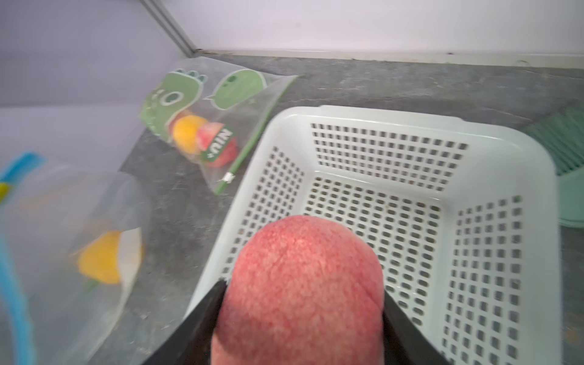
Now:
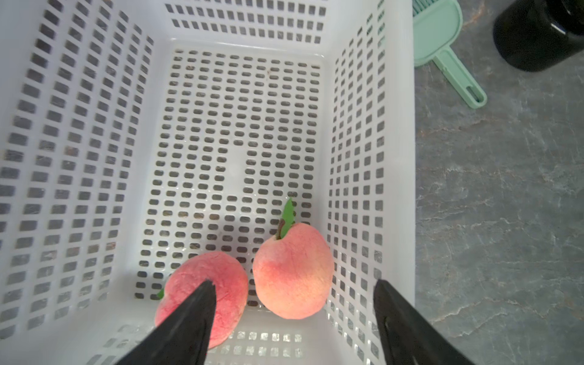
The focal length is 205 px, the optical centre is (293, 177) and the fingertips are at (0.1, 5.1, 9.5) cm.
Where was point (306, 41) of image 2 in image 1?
[427, 188]
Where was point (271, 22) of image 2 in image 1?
[396, 172]
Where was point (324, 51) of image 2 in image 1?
[445, 197]
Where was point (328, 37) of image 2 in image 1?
[451, 190]
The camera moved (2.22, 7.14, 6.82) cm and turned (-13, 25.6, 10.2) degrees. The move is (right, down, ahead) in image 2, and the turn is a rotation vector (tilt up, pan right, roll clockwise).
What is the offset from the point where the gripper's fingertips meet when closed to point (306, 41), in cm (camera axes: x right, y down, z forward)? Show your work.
Same point in image 1: (427, 188)
Lens distortion: small, but non-square pixels can throw off triangulation
Estimated depth ≈ 23.1 cm
Right of the camera ≈ 1.5 cm
Down from the camera ≈ -14.2 cm
Offset = (right, down, depth) - fingertips = (1.5, -14.2, 23.1) - (0.1, 5.1, 9.5) = (1.4, -19.3, 13.6) cm
Between the fingers? no
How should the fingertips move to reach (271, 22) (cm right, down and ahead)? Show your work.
Same point in image 1: (396, 172)
Lens distortion: small, but non-square pixels can throw off triangulation
Estimated depth ≈ 21.7 cm
Right of the camera ≈ -2.3 cm
Down from the camera ≈ -15.3 cm
Offset = (right, down, depth) - fingertips = (-2.3, -15.3, 21.7) - (0.1, 5.1, 9.5) = (-2.4, -20.4, 12.2) cm
Between the fingers? no
